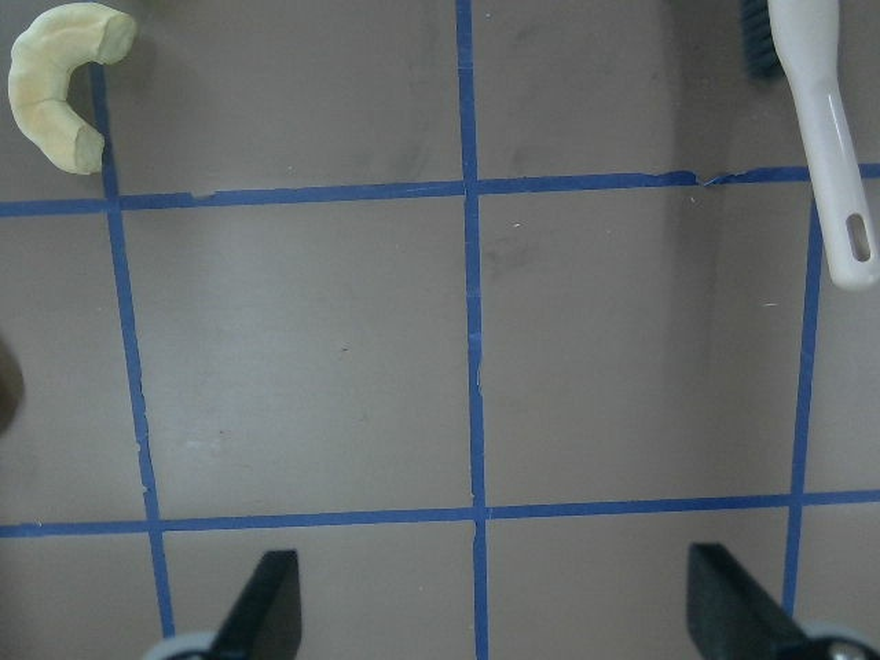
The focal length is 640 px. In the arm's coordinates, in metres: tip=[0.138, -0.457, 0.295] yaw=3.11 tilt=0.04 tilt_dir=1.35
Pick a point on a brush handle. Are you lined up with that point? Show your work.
Brush handle: pixel (805, 26)
Spot straight below the gripper: (463, 357)
Error right in the picture ≈ 0.196 m
Error up in the picture ≈ 0.202 m
Picture right, in the arm's axes = (cos(yaw), sin(yaw)) = (cos(3.11), sin(3.11)) = (-1.000, 0.032)
Picture up, in the arm's axes = (-sin(yaw), cos(yaw)) = (-0.032, -1.000)
Move = error right × picture right + error up × picture up = 0.196 × (-1.000, 0.032) + 0.202 × (-0.032, -1.000) = (-0.202, -0.196) m
Goal = tip + move = (0.138, -0.457) + (-0.202, -0.196) = (-0.064, -0.653) m
Length of the move = √((-0.202)² + (-0.196)²) = 0.281 m
Lined up (within 0.02 m)? 0.281 ≥ 0.02, so no
